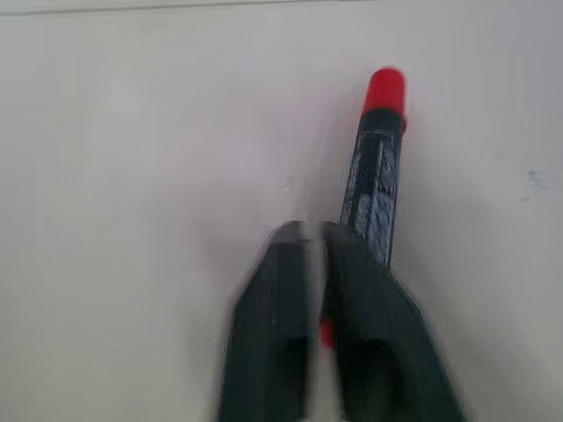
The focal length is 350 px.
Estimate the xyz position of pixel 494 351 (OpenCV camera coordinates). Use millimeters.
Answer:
(62, 40, 98)

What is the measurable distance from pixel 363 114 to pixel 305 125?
0.097 feet

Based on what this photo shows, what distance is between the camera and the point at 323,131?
0.147 m

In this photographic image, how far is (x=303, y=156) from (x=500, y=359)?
3.70 inches

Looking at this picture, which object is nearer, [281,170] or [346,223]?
[346,223]

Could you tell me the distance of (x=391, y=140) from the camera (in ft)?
0.385

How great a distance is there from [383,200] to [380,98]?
4.4cm

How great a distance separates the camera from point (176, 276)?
0.375ft

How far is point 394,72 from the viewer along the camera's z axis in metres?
0.133

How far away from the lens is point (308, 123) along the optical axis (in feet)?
0.489

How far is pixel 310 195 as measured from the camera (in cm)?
13.2

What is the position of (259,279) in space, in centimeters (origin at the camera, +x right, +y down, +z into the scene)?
(-0.3, 1.4, 7.1)

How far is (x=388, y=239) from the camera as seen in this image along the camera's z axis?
101 mm

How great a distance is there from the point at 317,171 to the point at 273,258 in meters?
0.069

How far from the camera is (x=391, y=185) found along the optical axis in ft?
0.361

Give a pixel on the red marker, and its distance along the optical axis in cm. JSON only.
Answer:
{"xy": [376, 171], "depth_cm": 11.1}
